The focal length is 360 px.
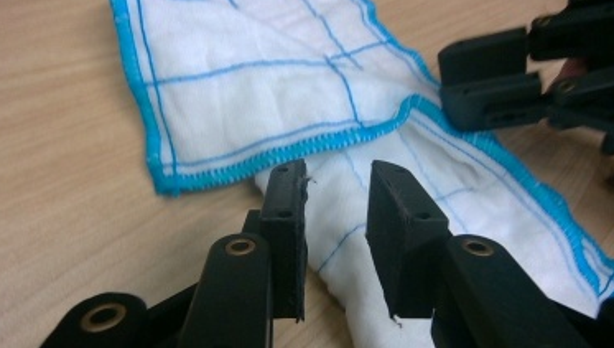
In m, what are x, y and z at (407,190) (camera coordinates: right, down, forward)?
(0.022, 0.004, 0.080)

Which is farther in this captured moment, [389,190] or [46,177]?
[46,177]

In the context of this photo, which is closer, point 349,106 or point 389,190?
point 389,190

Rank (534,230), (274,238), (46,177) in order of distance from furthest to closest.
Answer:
(534,230) > (46,177) > (274,238)

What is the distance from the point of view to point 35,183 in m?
0.133

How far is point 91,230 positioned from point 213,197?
45mm

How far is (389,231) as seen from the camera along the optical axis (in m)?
0.079

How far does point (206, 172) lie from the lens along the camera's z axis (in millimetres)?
145

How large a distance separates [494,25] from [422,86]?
0.121 m

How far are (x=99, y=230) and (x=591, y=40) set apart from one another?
222mm

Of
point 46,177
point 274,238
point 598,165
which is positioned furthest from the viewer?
point 598,165

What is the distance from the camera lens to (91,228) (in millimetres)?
129

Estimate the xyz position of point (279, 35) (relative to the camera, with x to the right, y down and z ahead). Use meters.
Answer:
(-0.015, -0.072, 0.187)

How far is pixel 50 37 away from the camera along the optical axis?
17.1cm

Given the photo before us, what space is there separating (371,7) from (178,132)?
0.165 metres

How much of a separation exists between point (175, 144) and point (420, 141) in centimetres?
11.2

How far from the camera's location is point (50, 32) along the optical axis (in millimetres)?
172

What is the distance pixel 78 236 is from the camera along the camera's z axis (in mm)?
127

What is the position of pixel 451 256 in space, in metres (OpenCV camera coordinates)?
(0.027, 0.015, 0.066)

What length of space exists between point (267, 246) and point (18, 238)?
4.25 inches

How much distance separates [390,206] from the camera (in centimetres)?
7.9

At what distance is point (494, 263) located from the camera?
6.4cm
